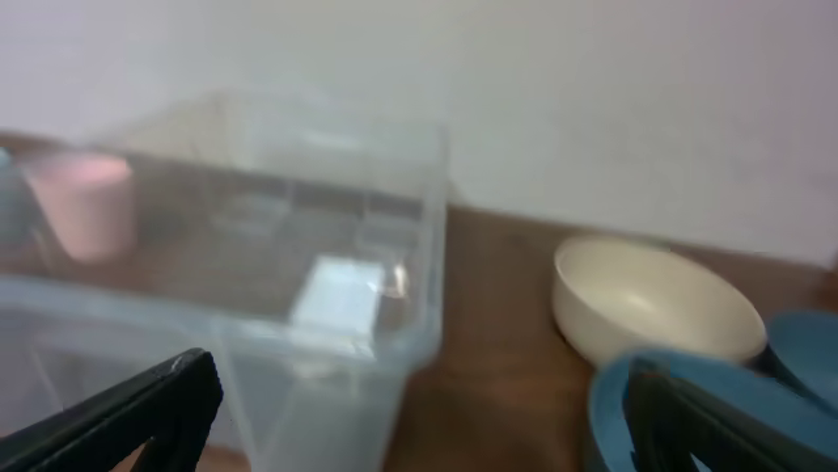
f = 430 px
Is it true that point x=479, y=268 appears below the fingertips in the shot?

no

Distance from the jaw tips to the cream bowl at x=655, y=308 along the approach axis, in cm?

~29.6 centimetres

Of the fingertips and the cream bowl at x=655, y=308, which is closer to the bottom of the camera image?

the fingertips

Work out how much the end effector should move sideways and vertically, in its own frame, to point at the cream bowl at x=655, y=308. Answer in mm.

right: 246 millimetres, then down: 180 millimetres

